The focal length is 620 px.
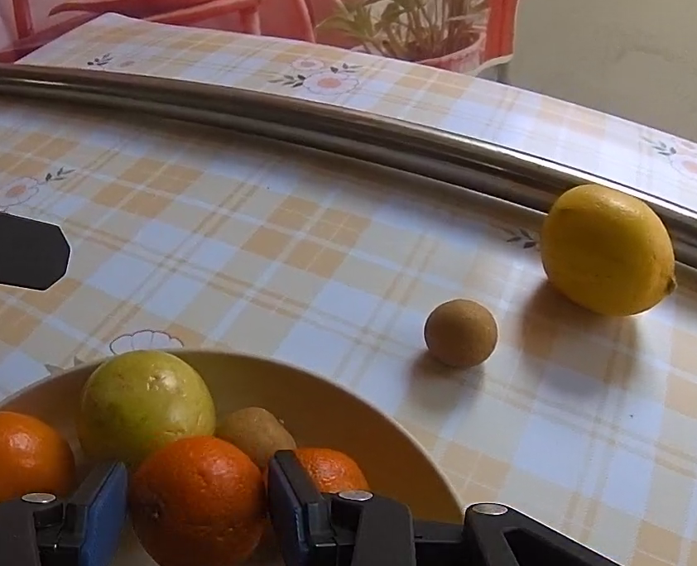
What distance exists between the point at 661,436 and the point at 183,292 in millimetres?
220

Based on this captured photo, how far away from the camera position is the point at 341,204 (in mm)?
327

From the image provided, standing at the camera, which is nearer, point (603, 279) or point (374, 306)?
point (603, 279)

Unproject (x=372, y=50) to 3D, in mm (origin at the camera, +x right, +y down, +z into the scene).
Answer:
(54, -389, 993)

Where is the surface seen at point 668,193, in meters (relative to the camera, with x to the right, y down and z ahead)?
(0.203, -0.057, 0.347)

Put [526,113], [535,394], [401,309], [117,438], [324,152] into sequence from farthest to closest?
[526,113] > [324,152] > [401,309] > [535,394] > [117,438]

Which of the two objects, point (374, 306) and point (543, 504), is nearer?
point (543, 504)

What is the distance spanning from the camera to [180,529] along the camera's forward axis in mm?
118

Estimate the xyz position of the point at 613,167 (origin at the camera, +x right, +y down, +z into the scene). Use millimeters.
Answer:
(172, -73, 364)

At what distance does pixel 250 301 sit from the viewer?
0.900ft

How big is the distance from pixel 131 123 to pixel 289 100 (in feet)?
0.40

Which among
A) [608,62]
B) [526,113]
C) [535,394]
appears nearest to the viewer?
[535,394]

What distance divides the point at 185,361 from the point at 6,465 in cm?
6.9

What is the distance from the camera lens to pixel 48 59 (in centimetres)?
50.4

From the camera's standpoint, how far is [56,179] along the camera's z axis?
349mm

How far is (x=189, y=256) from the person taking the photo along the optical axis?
0.30 meters

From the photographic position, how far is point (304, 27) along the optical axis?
88.4 cm

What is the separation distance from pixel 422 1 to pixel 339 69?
24.83 inches

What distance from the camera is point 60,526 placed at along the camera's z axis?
8.9 centimetres

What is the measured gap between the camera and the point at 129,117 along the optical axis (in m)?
0.40

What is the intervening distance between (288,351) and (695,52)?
4.306ft

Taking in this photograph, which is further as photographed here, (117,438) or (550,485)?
(550,485)

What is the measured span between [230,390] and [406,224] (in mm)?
142
